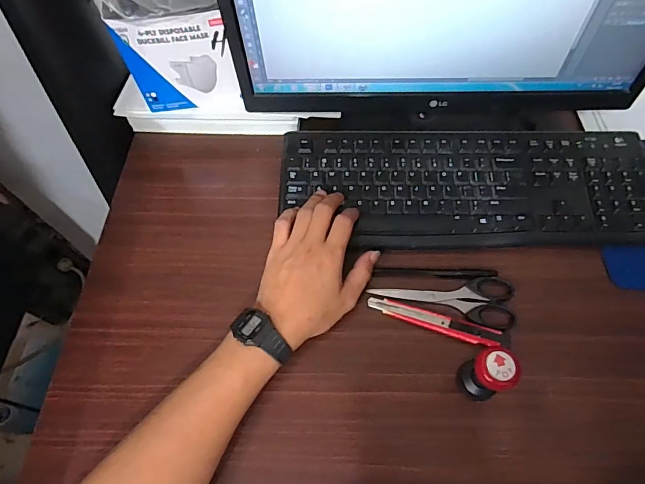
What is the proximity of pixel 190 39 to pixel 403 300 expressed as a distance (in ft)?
1.173

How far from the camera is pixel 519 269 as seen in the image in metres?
0.436

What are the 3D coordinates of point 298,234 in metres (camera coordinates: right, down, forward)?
(-0.024, -0.007, 0.414)

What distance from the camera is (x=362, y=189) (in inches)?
18.67

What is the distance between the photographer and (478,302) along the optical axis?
0.424 meters

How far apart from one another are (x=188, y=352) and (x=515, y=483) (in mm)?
336

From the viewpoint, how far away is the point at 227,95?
50.8 cm

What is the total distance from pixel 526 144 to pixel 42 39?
0.568 m

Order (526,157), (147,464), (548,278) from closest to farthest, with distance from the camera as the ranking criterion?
(147,464) → (548,278) → (526,157)

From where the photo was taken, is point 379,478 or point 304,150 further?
point 304,150

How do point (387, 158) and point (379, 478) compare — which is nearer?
point (379, 478)

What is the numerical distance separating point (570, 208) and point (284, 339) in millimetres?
353

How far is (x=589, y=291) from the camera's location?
16.98 inches

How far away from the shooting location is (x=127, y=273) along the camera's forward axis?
1.488 feet

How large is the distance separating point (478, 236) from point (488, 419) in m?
0.189

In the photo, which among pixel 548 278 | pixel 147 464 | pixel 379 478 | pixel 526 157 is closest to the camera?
pixel 147 464

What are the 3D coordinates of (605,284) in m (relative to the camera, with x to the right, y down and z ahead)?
(0.315, 0.047, 0.435)

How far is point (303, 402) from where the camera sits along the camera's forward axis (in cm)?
38.5

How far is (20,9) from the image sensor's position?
0.436 metres

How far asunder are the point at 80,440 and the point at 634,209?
2.059ft

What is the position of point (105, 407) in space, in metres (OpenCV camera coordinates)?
(-0.209, 0.160, 0.402)

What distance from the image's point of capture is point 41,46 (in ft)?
1.521

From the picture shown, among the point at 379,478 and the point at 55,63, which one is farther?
the point at 55,63
